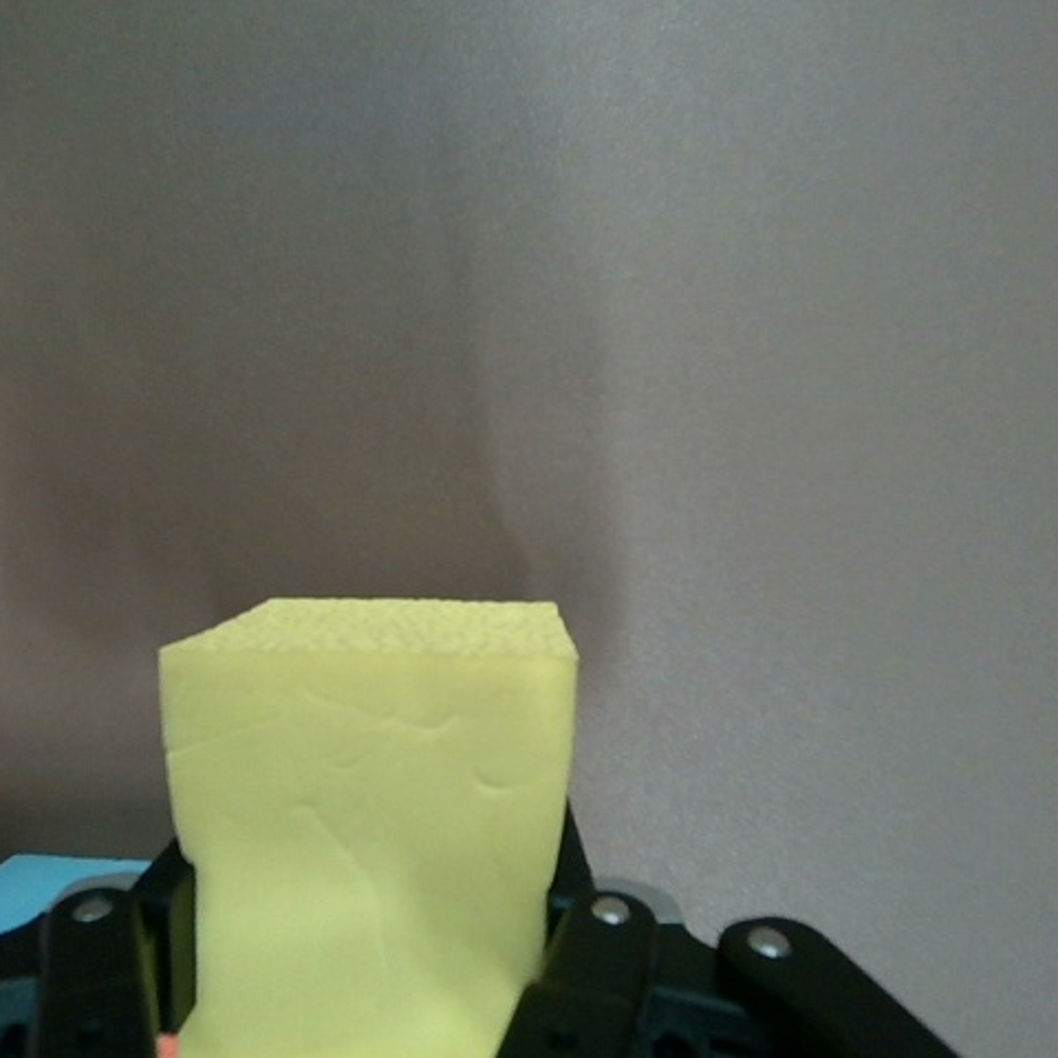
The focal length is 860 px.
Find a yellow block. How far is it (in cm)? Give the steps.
Pixel: (369, 750)
Endpoints: (177, 828), (558, 828)
Size in pixels = 558 - 177 = 381 px
Physical size: about 5.5 cm
Depth = focal length * physical size / size in pixels = 860 * 5.5 / 381 = 12.4 cm
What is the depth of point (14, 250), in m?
0.202
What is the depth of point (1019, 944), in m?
0.194
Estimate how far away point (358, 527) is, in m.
0.199
